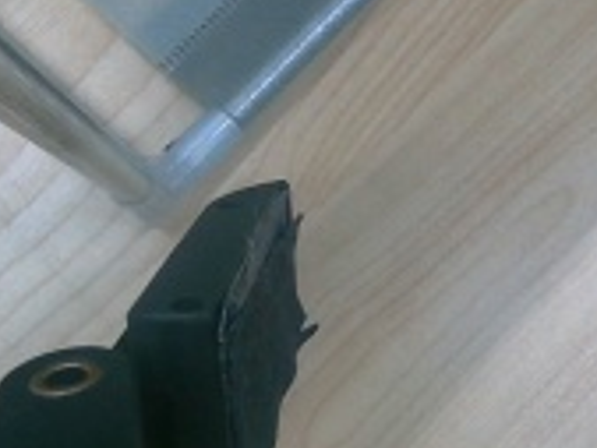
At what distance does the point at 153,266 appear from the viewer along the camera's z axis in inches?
8.47

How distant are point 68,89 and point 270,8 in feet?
0.193

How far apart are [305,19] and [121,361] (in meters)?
0.157

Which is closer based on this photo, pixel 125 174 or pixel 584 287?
pixel 125 174

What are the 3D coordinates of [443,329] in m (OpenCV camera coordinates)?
(0.040, 0.029, 0.208)

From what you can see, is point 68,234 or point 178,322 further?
point 68,234

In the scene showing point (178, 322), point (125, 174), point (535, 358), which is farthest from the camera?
point (535, 358)

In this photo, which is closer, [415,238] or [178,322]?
[178,322]

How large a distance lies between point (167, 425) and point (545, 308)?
0.150 metres

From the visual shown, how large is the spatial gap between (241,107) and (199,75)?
0.055ft

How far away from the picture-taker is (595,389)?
20.4 centimetres

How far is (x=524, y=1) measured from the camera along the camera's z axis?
0.219 meters

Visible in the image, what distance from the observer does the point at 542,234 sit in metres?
0.210

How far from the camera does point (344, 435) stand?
206 mm

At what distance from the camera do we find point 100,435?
0.070 meters

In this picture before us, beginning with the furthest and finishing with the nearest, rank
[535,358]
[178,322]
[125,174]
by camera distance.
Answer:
[535,358], [125,174], [178,322]

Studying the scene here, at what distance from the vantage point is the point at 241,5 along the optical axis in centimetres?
22.1

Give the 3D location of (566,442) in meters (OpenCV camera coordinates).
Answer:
(0.075, 0.061, 0.202)

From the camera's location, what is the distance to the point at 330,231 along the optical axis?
0.214m

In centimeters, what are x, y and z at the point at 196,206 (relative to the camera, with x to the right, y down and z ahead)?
(-2.7, -0.4, 21.6)

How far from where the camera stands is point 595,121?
8.40 inches

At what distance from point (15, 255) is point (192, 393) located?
150mm

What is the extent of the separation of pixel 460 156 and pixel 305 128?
0.145ft
